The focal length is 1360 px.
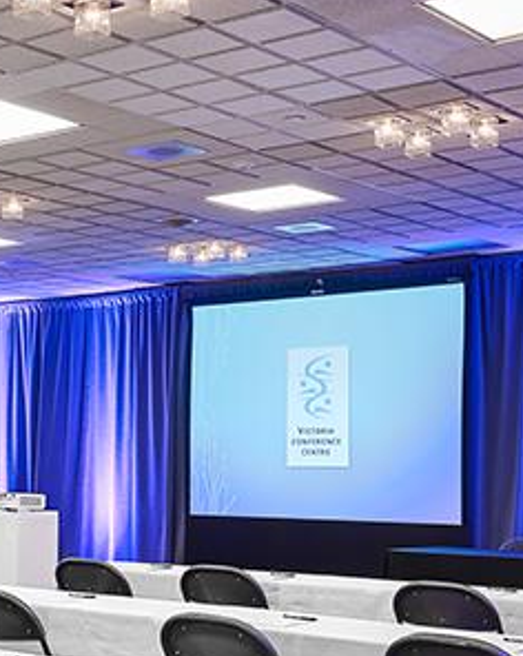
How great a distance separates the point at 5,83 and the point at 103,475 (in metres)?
7.96

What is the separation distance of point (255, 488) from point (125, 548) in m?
1.85

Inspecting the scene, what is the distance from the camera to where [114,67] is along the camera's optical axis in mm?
6331

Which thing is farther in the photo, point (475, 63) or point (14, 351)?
point (14, 351)

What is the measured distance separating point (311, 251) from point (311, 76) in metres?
5.03

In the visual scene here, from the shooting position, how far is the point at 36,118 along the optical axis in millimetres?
7335

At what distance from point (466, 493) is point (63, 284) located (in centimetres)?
476

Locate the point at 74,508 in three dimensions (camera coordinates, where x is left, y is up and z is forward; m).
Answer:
(1.96, -1.89, 14.19)

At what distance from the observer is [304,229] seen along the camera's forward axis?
10.4 meters

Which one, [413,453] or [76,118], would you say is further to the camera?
[413,453]

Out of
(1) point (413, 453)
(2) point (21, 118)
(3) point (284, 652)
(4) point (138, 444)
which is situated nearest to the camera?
(3) point (284, 652)

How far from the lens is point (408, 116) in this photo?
7.14 m

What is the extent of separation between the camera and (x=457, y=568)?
845cm

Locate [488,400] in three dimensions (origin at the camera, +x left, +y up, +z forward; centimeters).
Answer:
(-187, -60, 1122)

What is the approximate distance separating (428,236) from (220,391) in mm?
3188

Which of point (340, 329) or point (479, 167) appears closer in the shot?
point (479, 167)

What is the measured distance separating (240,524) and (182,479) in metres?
0.84

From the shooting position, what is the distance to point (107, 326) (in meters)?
14.3

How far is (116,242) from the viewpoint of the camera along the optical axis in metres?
11.1

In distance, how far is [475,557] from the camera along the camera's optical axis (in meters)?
8.41

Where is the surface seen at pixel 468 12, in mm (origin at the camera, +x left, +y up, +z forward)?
(-822, 1243, 5562)

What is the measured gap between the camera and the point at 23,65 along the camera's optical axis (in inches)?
249

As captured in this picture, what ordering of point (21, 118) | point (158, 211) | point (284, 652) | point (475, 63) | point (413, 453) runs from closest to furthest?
point (284, 652) → point (475, 63) → point (21, 118) → point (158, 211) → point (413, 453)
